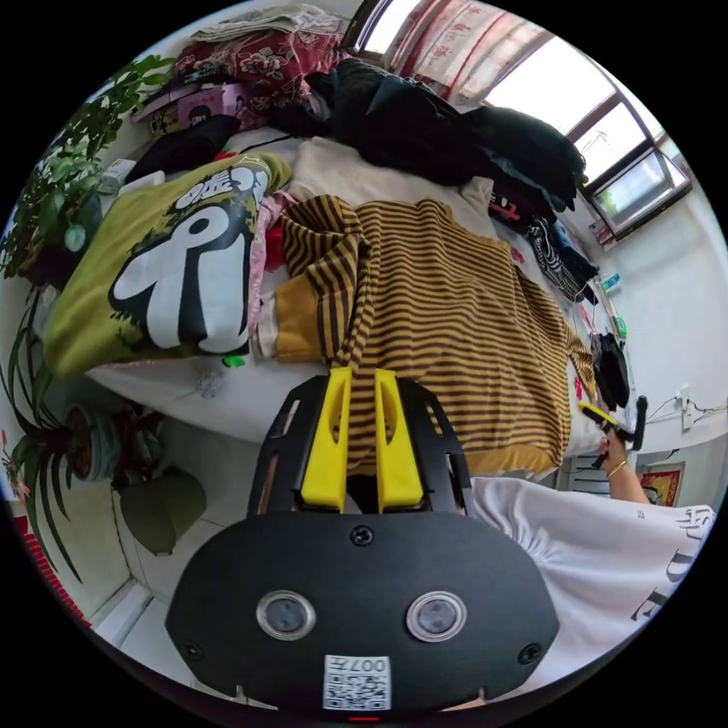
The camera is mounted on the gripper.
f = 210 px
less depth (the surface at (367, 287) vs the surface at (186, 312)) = surface at (186, 312)
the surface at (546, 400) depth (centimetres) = 36.3
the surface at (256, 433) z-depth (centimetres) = 23.1
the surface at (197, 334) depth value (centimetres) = 12.8
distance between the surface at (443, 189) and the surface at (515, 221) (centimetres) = 36.0
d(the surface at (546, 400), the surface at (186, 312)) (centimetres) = 58.4
